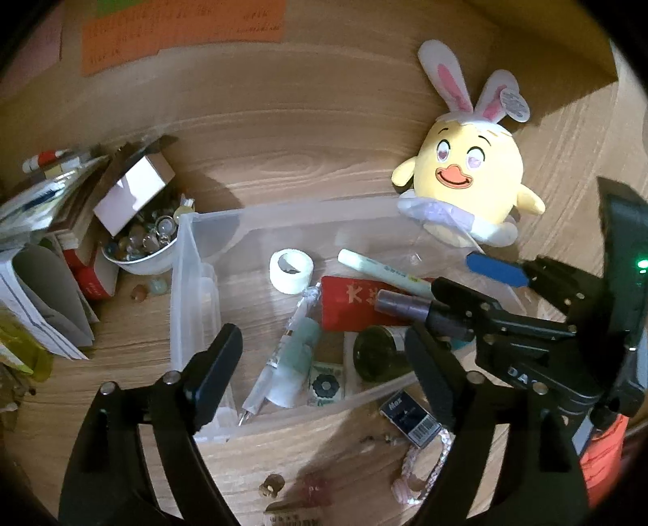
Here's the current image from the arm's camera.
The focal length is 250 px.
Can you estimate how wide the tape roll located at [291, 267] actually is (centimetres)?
About 3.8 centimetres, judging by the image.
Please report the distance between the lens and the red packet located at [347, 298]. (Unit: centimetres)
It's about 21.1 centimetres away.
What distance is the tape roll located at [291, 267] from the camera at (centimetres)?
Maybe 23.1 centimetres.
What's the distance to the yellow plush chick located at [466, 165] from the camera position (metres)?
It's roughly 0.236 metres from the lens.
